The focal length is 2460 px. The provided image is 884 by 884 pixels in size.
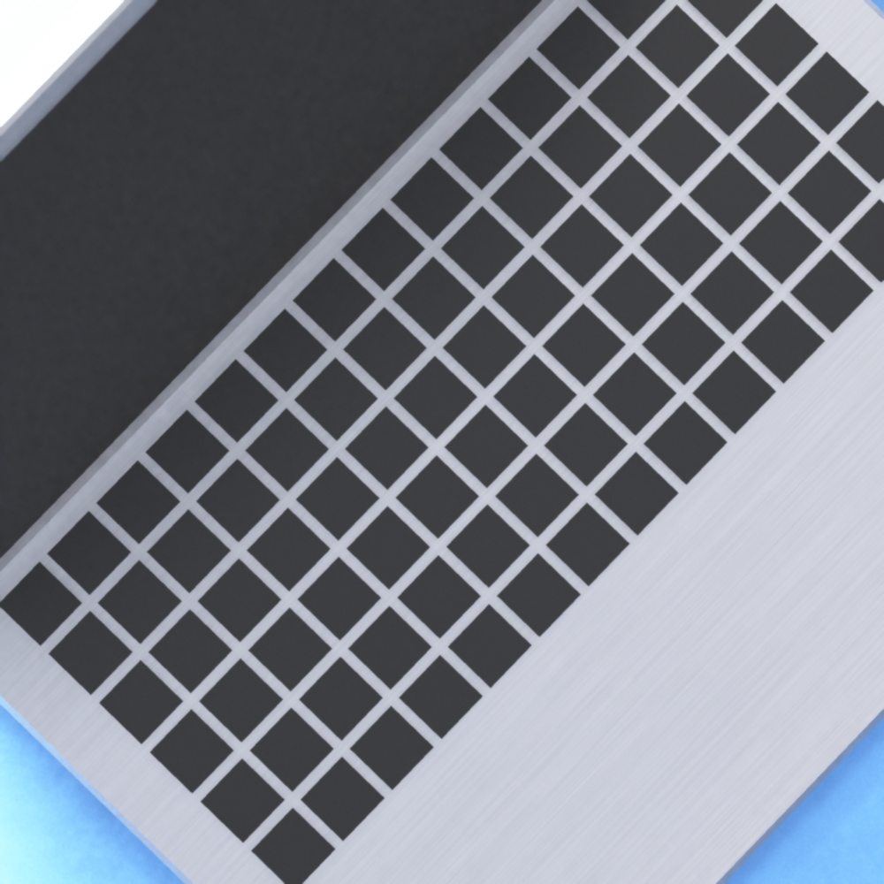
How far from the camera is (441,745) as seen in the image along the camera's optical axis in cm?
66.1

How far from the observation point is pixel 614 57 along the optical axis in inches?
26.21

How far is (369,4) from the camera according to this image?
0.574 m

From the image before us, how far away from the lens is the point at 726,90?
0.664 m

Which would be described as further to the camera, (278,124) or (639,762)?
(639,762)

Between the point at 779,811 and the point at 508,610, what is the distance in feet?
0.297

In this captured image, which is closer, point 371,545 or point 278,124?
point 278,124

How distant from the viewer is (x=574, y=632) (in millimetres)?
661

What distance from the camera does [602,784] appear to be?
26.00 inches

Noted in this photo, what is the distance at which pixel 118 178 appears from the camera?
0.540 metres

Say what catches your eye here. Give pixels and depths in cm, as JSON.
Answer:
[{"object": "laptop", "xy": [445, 428], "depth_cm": 66.2}]

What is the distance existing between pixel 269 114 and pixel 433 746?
184mm

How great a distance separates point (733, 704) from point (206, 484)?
154mm

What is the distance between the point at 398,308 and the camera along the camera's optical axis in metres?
0.664

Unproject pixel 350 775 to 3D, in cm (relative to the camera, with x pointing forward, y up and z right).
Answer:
(65.9, -9.0, -2.5)

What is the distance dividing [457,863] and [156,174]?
0.215 metres

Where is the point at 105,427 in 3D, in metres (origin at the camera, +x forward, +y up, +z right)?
(0.642, 0.004, -0.088)

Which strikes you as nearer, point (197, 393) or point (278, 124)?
point (278, 124)
